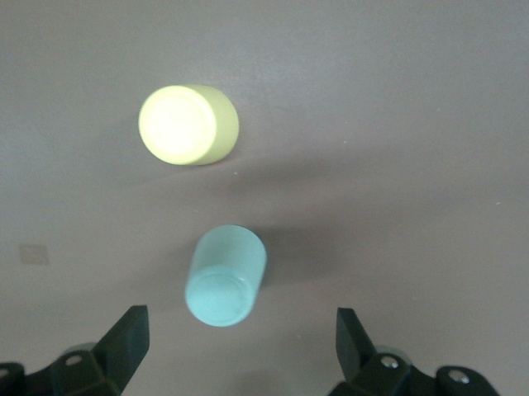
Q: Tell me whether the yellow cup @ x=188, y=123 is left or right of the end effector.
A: Left.
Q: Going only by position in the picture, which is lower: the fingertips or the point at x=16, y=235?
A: The fingertips.
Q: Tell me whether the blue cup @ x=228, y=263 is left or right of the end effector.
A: Left.
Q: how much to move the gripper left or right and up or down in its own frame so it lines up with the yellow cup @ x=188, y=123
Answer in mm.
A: 45mm left, 106mm up.
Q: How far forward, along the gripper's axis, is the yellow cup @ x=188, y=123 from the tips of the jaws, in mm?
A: 79mm.
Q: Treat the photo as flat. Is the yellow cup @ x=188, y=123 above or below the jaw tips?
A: Above.
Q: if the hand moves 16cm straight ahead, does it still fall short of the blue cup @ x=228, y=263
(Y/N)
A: N.
